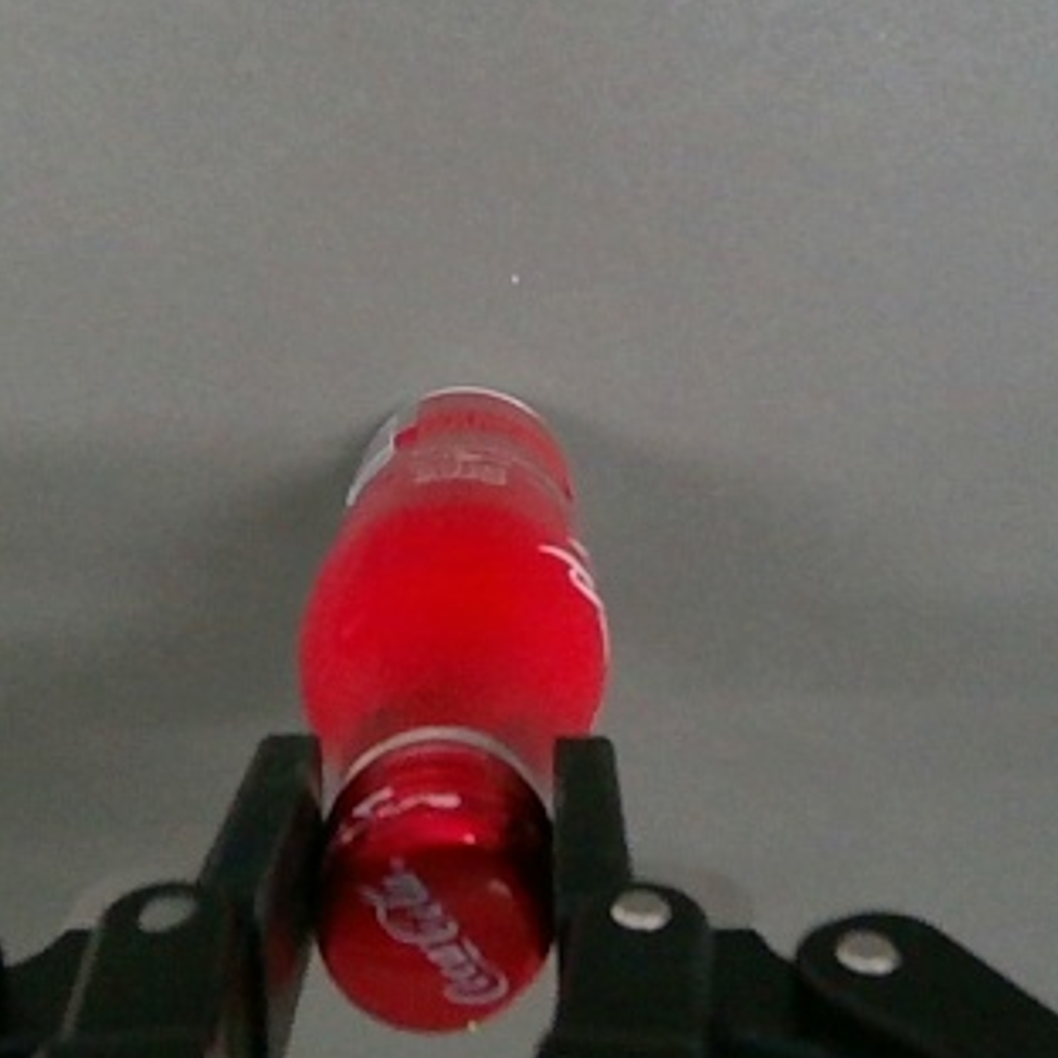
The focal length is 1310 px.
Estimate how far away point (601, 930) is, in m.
0.106
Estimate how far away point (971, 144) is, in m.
0.307
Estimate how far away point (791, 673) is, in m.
0.327
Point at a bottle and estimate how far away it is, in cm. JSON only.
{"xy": [452, 649], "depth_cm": 18.3}
